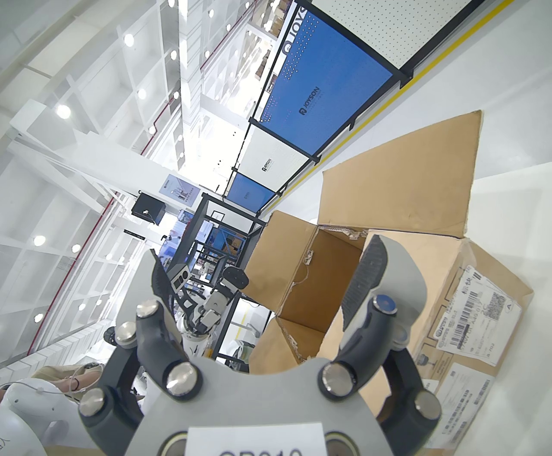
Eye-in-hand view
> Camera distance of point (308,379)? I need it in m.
0.062 m.
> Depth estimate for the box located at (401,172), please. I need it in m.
0.254 m.
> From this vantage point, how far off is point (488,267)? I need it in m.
0.189 m.
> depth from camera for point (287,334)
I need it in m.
0.410 m.
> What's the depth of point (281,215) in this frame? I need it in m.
0.501 m.
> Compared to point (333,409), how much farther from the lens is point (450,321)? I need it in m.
0.127 m.
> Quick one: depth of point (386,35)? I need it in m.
1.516 m.
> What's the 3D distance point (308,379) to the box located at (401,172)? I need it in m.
0.278 m.
